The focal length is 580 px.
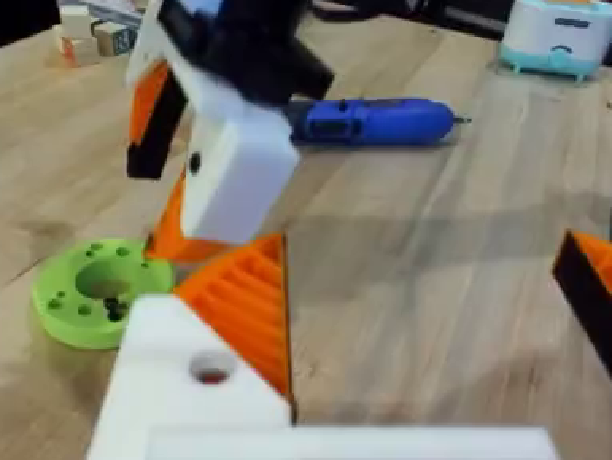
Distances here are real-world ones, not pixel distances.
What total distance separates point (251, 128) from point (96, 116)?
15.66 inches

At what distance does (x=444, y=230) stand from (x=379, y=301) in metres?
0.112

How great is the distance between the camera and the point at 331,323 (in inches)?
15.32

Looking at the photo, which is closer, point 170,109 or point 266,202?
point 266,202

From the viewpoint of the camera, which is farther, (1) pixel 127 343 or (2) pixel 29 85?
(2) pixel 29 85

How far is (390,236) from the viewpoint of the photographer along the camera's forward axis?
1.547 ft

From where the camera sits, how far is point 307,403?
1.105 feet

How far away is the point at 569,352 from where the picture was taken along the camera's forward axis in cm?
39.3

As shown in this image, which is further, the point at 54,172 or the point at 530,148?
the point at 530,148

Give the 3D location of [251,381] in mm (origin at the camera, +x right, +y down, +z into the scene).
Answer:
(-12, 35, 132)

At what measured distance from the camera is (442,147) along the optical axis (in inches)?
23.69

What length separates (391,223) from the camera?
1.593 feet

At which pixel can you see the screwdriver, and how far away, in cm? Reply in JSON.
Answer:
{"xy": [369, 123], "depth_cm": 55.9}

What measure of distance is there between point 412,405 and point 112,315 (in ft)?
0.619

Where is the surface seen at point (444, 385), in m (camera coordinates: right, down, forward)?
(0.085, 0.096, 0.359)

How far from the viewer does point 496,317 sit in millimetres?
411

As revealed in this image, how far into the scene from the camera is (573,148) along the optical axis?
630 mm

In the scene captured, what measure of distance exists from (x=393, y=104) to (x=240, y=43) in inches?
13.98
